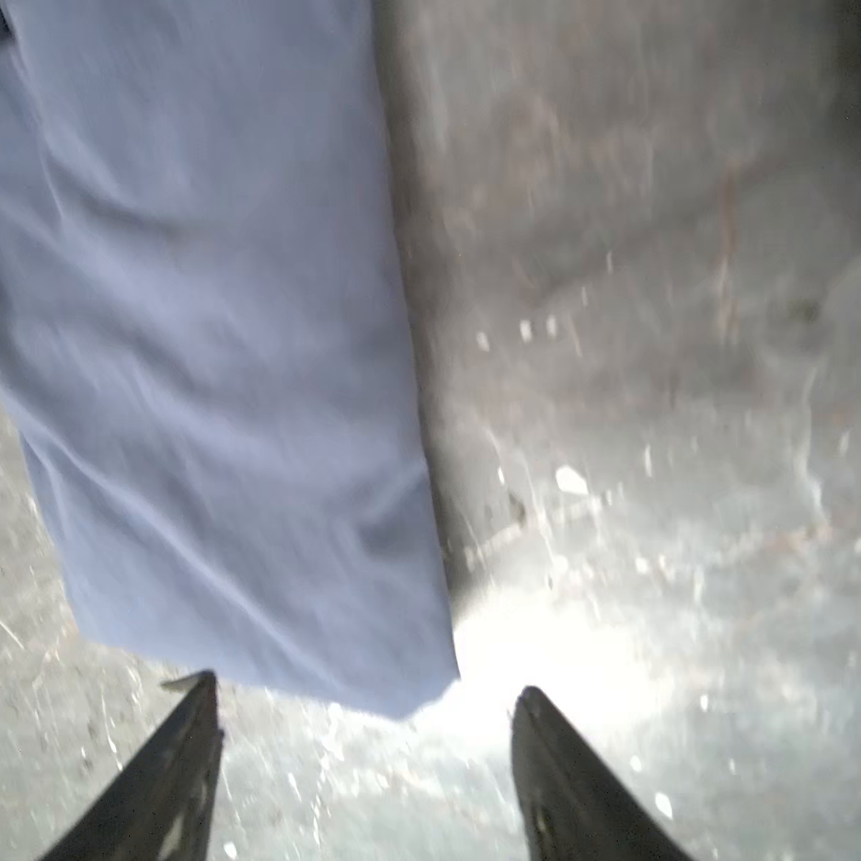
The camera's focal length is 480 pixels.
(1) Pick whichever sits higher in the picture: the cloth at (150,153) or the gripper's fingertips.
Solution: the cloth at (150,153)
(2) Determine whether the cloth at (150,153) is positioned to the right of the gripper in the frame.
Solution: no
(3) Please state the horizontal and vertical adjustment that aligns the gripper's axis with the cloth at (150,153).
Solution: 0.069 m left and 0.092 m up
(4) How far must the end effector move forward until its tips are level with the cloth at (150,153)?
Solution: 0.119 m
